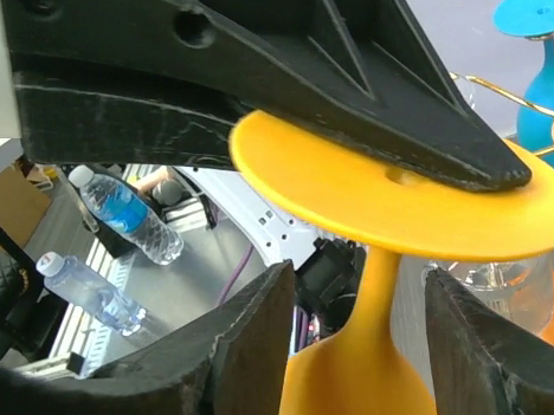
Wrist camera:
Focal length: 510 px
At what distance from the camera does point <173, 121> appear?
[A] 0.250 m
[B] 0.132 m
[C] 0.891 m
[D] 0.472 m
Answer:
B
What distance separates point <484, 247> from point <458, 339>?
Answer:
0.018 m
Can you tell how far point <128, 71> is from the camera?
[A] 0.203 m
[B] 0.131 m
Answer:
B
What's the depth of point <66, 36> in this frame?
[A] 0.175 m
[B] 0.059 m
[C] 0.085 m
[D] 0.122 m
Answer:
D
